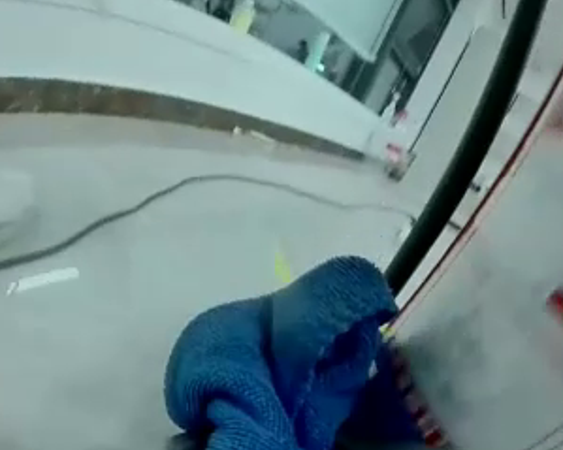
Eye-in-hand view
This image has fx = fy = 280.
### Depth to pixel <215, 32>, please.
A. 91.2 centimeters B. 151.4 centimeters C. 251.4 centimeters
A.

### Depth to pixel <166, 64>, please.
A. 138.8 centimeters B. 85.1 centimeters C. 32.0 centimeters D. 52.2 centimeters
B.

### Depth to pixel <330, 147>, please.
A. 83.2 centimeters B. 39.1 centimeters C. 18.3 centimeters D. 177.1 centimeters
D.

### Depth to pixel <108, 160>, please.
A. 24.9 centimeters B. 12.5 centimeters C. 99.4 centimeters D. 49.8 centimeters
D.

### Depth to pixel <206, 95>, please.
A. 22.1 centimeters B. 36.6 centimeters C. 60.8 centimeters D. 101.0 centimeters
D.

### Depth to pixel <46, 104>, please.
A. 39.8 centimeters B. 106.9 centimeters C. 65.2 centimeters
C.

